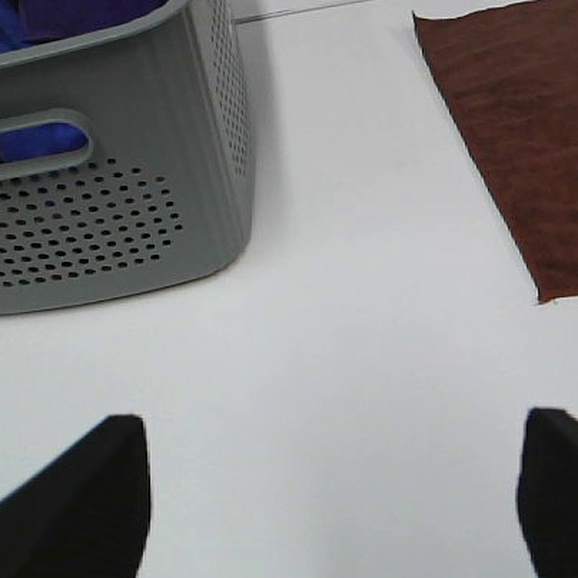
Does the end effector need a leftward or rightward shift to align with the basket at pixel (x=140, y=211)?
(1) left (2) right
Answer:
1
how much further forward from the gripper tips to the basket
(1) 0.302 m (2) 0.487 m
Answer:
1
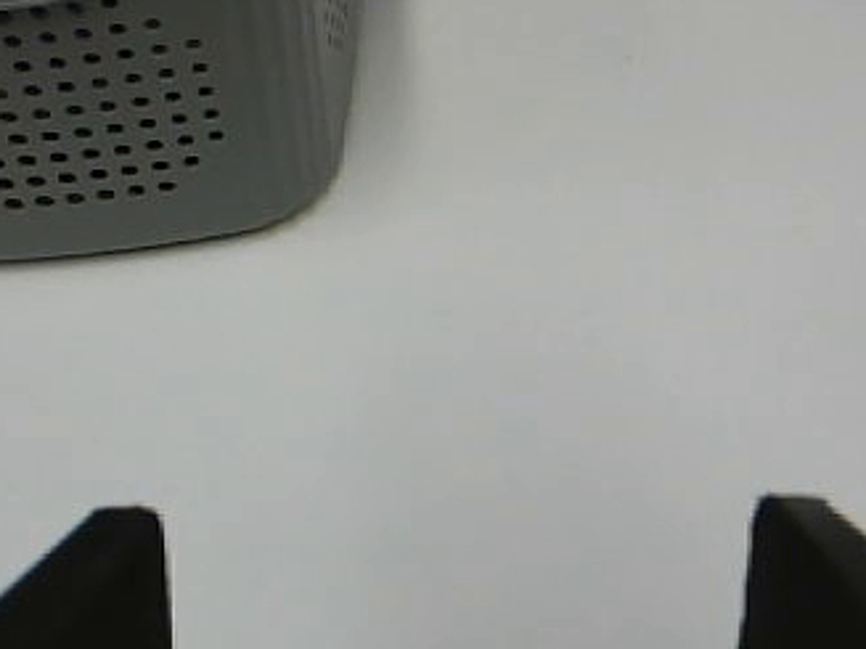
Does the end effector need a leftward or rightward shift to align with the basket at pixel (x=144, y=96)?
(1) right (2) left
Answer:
2
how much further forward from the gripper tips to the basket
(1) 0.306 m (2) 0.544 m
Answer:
1
